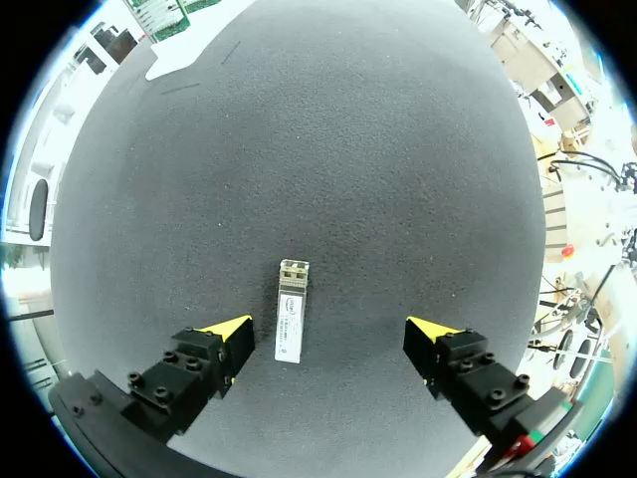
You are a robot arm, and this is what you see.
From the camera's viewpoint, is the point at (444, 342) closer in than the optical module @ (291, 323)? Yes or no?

yes

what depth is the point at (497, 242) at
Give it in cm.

~11 centimetres

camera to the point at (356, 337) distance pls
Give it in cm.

~11 centimetres

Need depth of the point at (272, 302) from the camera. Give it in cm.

~11 centimetres

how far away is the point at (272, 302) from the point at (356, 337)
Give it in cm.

~5 centimetres

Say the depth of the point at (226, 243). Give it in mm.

~107 millimetres

